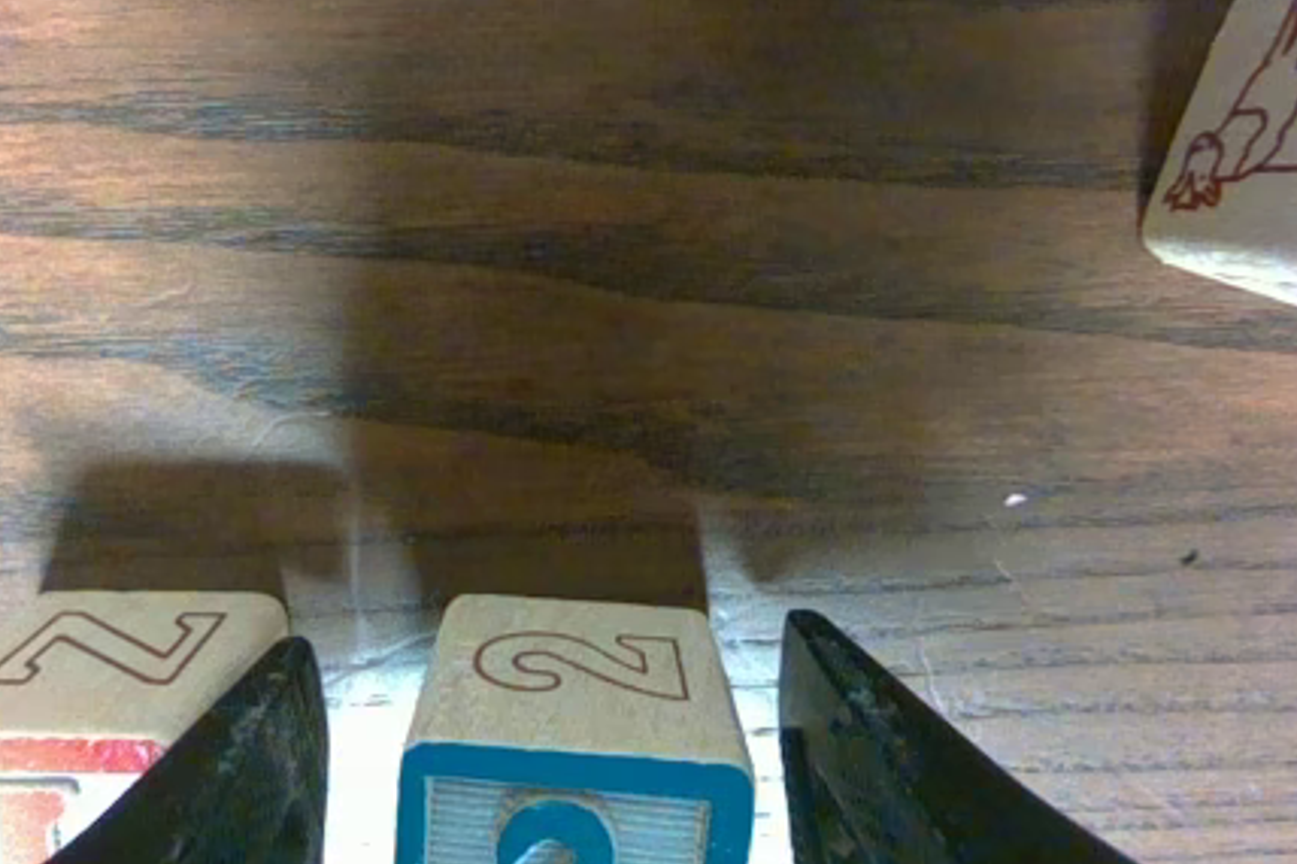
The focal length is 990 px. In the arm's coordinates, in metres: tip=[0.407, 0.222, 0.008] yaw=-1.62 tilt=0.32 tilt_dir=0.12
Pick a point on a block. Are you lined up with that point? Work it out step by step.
Block: at (574, 762)
Spot straight below the gripper: (524, 720)
Error right in the picture ~ 0.005 m
Error up in the picture ~ 0.005 m, after correcting for the viewing angle (in raw pixels, the point is below the landing spot)
Picture right, in the arm's axes = (cos(yaw), sin(yaw)) = (cos(-1.62), sin(-1.62)) = (-0.049, -0.999)
Picture up, in the arm's axes = (-sin(yaw), cos(yaw)) = (0.999, -0.049)
Move = error right * picture right + error up * picture up = 0.005 * (-0.049, -0.999) + 0.005 * (0.999, -0.049) = (0.005, -0.005) m
Goal = tip + move = (0.407, 0.222) + (0.005, -0.005) = (0.412, 0.217) m
Length of the move = sqrt(0.005**2 + (-0.005)**2) = 0.007 m
Lined up (within 0.02 m)? 0.007 < 0.02, so yes
